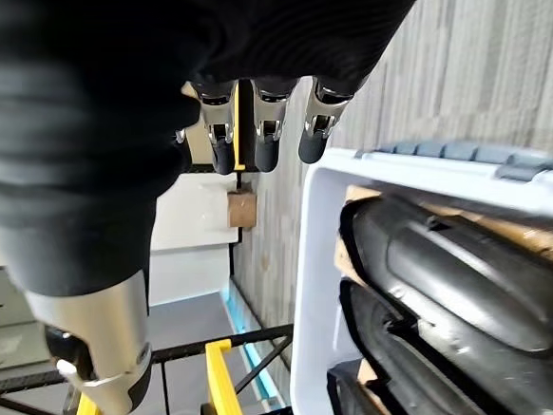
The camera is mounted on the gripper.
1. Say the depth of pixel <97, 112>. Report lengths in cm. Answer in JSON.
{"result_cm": 4.5}
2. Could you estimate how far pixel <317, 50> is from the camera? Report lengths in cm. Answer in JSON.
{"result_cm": 8.3}
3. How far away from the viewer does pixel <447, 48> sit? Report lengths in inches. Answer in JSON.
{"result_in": 31.0}
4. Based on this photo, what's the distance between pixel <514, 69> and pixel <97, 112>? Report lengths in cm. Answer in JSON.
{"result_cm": 85.4}
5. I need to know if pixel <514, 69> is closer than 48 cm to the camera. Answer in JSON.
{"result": false}
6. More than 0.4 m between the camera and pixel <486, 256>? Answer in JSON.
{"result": false}
